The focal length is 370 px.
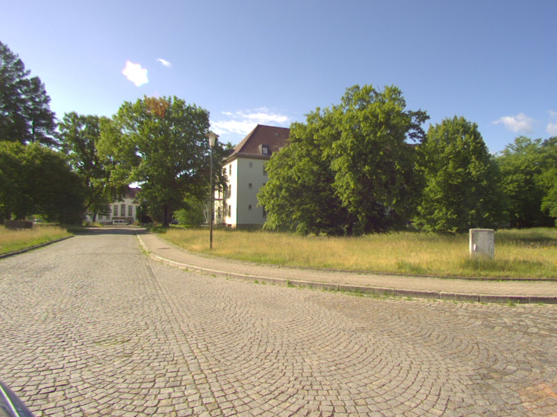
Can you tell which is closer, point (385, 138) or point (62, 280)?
point (62, 280)

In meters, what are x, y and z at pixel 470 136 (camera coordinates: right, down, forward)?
(19.56, -7.16, 36.84)

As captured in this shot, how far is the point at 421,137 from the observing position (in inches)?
1269

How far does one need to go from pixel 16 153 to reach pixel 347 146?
45.1m

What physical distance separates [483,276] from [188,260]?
1063cm

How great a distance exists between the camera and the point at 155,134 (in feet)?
160

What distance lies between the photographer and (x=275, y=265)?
12206mm

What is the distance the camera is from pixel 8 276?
1084 cm

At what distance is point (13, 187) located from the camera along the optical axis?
4624 cm

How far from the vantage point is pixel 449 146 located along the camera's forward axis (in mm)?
40723

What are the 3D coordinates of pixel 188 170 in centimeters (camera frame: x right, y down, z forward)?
(-1220, -497, 5168)

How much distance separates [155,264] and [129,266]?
1.57 metres

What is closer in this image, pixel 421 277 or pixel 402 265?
pixel 421 277

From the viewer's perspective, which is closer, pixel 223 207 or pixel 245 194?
pixel 245 194

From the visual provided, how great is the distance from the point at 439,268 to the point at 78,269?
11.4 meters

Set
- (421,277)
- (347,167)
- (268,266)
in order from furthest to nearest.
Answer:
(347,167)
(268,266)
(421,277)

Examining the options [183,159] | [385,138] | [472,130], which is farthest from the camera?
[183,159]

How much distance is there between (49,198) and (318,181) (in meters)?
36.1

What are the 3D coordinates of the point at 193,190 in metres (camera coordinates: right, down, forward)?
(-12.10, -2.53, 54.33)

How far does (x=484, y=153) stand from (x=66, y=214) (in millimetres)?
55621

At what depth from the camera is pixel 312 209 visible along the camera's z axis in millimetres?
30233

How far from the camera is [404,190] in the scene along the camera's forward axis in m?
26.9

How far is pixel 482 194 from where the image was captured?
3761 centimetres
